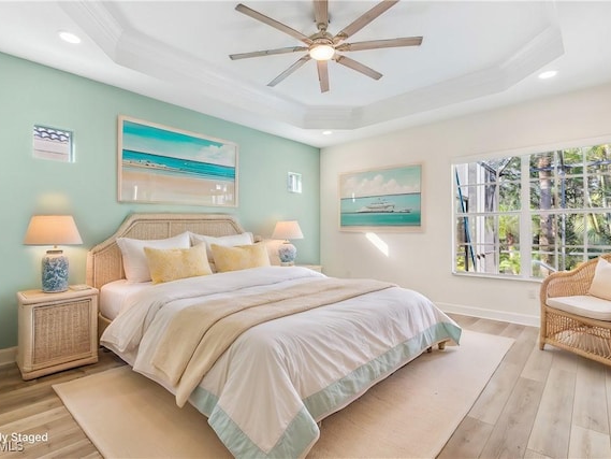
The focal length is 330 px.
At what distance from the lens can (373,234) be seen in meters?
5.18

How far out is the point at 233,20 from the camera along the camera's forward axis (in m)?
2.59

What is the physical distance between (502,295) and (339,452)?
325cm

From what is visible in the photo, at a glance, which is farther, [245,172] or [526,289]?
[245,172]

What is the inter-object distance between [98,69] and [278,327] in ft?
9.44

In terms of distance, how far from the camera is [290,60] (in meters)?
3.28

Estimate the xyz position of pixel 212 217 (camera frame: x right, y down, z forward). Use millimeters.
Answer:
(-1170, -147, 4020)

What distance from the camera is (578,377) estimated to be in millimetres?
2521

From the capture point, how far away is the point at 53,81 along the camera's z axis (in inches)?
113

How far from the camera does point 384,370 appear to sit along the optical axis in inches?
86.2

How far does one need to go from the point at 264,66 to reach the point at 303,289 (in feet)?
7.60

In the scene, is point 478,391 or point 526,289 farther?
point 526,289

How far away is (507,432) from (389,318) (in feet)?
2.87

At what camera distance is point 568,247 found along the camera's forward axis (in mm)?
3742

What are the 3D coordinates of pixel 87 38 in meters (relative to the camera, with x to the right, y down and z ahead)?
(-1.69, -1.48, 2.45)

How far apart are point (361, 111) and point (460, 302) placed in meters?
2.91

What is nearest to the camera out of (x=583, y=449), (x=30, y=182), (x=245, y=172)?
(x=583, y=449)

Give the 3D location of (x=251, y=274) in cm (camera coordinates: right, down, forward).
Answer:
(-51, 42, 302)

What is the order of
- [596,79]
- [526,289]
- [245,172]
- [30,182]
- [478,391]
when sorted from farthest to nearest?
[245,172]
[526,289]
[596,79]
[30,182]
[478,391]

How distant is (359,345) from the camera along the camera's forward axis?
205 cm

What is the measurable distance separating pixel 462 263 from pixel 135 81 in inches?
174

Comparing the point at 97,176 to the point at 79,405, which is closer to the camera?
the point at 79,405

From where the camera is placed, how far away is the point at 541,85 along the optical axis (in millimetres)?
3409
